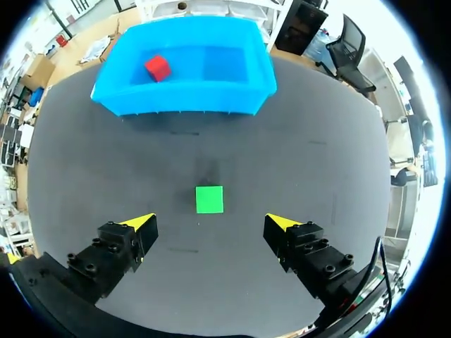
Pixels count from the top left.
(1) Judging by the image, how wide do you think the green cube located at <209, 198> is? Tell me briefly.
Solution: 0.029 meters
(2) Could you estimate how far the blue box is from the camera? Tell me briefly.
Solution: About 0.178 meters from the camera.
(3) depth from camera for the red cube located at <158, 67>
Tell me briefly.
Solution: 0.172 meters or so.
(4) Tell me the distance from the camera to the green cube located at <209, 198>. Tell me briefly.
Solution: Depth: 0.154 meters.
